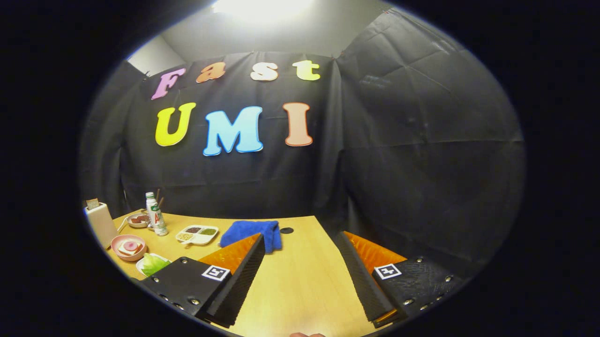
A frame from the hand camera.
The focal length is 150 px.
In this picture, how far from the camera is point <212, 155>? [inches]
23.2 inches
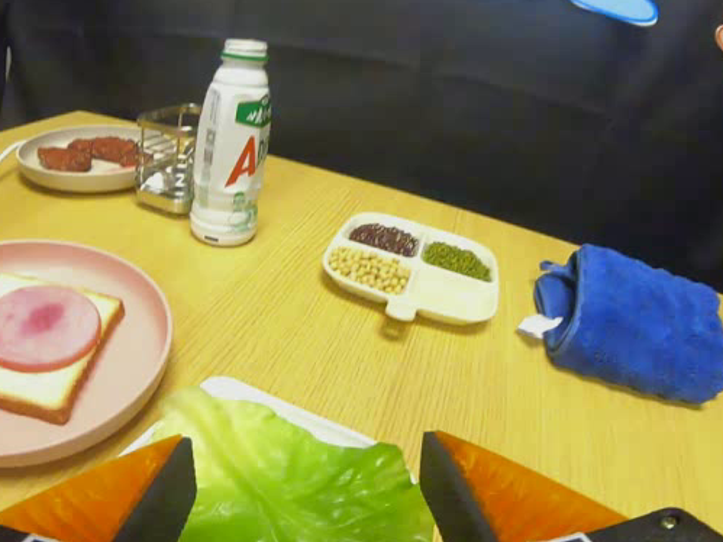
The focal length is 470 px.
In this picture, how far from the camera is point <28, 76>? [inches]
28.6 inches
